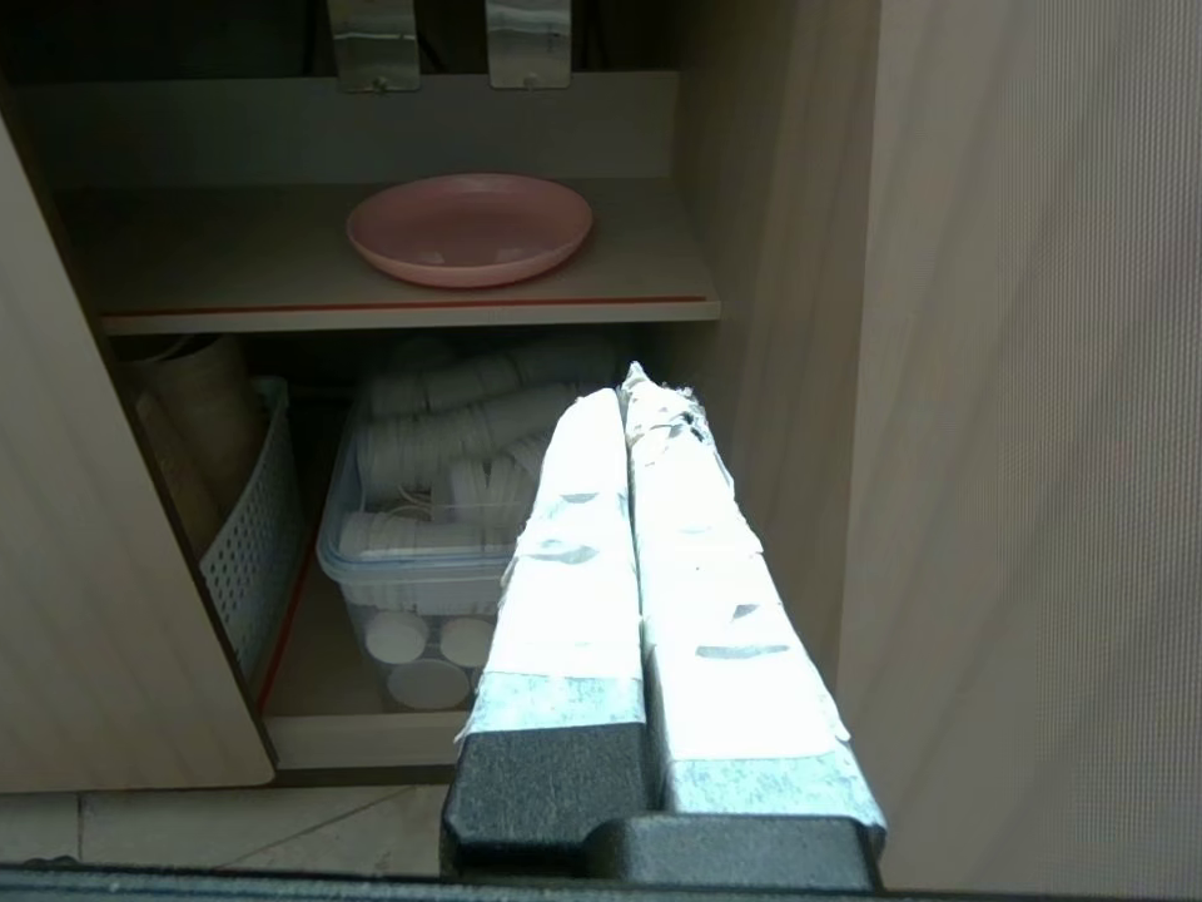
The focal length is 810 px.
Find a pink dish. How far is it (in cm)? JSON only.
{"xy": [473, 229], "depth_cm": 69.9}
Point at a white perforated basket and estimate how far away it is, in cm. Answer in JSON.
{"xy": [251, 561], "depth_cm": 80.7}
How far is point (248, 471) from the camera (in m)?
0.872
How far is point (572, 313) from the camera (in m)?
0.605
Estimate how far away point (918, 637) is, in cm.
34.5
